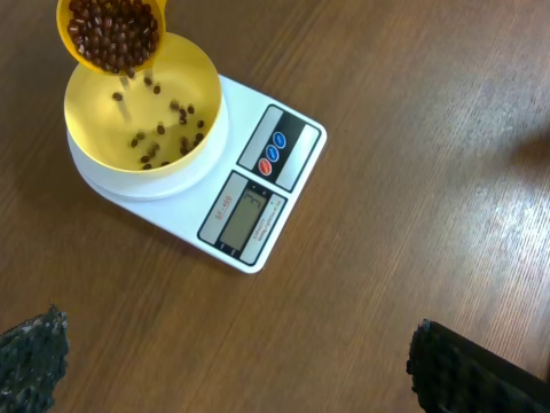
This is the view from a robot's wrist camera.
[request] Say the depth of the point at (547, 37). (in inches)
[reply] Around 16.1 in
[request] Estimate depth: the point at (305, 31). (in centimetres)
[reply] Around 39.4 cm
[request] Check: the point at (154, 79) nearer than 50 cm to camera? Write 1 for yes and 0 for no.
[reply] 1
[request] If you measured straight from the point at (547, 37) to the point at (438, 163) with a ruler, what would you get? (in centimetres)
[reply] Around 19.1 cm
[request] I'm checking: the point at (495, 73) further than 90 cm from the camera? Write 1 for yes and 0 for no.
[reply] 0
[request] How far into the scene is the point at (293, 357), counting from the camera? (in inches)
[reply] Around 12.4 in
